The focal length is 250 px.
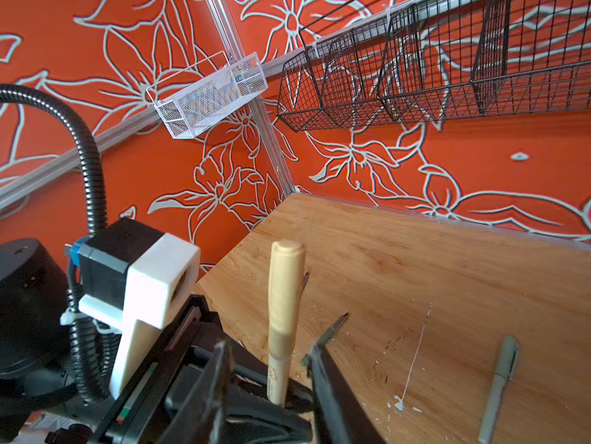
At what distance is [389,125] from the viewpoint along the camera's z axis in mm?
569

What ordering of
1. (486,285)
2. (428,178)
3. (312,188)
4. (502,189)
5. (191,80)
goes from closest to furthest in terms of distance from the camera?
1. (486,285)
2. (502,189)
3. (428,178)
4. (191,80)
5. (312,188)

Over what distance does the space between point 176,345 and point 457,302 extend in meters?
0.455

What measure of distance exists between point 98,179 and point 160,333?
10.2 centimetres

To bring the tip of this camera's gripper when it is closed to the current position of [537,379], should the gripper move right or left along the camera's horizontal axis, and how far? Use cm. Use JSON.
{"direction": "right", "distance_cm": 31.0}

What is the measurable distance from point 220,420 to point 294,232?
2.170 feet

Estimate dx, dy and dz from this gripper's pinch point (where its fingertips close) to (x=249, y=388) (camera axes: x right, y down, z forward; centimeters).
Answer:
(-1.7, 4.7, 5.7)

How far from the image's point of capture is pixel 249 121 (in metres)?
0.798

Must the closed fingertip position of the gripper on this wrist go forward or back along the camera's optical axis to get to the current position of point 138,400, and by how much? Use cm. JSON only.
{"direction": "forward", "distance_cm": 3.1}

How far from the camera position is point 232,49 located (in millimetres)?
692

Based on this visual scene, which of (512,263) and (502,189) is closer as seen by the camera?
(512,263)

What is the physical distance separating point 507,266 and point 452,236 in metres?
0.099

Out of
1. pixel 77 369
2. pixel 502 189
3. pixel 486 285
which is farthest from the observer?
pixel 502 189

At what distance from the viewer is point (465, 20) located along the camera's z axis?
0.388 m

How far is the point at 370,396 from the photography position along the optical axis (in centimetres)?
38.5

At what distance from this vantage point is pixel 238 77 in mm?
591

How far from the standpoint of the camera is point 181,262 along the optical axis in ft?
0.371

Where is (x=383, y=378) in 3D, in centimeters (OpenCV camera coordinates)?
(12.9, 22.0, 39.7)

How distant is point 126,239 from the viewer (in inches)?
4.36

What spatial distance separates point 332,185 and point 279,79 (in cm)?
33.0

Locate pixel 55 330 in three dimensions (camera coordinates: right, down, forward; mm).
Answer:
(-150, 64, 142)

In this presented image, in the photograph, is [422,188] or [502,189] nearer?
[502,189]

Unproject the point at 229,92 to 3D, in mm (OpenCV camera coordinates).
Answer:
(-163, -297, 586)

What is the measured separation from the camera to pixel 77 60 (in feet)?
1.555

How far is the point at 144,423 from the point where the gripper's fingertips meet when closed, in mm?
81

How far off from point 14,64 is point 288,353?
701mm

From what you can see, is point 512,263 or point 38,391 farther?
point 512,263
